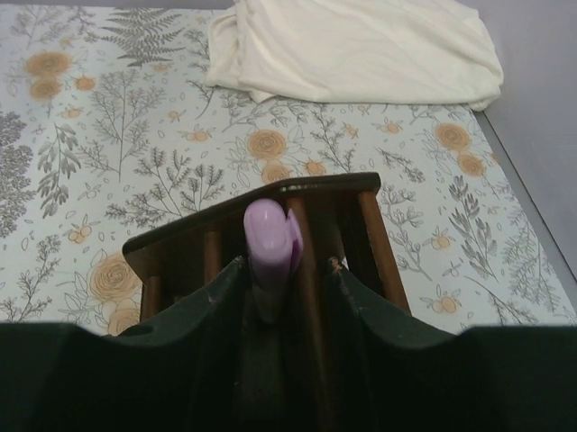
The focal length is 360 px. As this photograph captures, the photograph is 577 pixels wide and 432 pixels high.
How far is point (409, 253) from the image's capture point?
0.30 m

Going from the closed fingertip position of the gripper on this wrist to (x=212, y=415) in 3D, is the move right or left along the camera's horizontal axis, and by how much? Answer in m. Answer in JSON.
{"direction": "left", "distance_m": 0.018}

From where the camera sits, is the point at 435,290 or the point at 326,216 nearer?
the point at 326,216

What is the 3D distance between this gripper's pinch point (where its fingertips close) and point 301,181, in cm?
4.1

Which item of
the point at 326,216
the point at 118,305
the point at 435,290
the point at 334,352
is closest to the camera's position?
the point at 334,352

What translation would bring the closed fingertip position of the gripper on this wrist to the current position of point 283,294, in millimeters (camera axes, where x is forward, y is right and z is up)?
(2, -1, -13)

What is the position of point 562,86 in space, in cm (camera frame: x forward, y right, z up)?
(33.0, 25.8, 12.6)

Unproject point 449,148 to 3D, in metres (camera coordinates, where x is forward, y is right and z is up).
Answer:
(0.373, 0.170, 0.076)

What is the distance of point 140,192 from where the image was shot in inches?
12.30

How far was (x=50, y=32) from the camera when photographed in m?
0.42

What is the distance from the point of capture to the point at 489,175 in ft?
1.17

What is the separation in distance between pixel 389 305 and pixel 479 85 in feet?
1.32

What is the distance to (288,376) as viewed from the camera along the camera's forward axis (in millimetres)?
159

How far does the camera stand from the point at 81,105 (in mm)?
360

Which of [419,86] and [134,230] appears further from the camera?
[419,86]

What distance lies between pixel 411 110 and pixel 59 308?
1.270ft

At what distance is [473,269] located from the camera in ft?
0.99

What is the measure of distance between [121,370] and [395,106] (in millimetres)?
409

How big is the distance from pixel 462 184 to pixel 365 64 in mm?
178

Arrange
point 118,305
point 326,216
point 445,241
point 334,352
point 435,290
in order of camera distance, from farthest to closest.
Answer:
point 445,241 → point 435,290 → point 118,305 → point 326,216 → point 334,352

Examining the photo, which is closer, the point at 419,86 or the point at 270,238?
the point at 270,238

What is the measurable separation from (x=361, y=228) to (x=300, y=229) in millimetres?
32

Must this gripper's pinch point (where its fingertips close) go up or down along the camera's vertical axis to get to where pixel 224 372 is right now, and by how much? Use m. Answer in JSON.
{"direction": "down", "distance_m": 0.027}

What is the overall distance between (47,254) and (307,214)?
22.6 centimetres

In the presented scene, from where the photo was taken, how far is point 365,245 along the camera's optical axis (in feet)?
0.53

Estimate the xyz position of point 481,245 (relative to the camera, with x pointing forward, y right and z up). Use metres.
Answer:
(0.314, 0.172, -0.023)

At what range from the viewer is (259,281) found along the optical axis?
0.14 metres
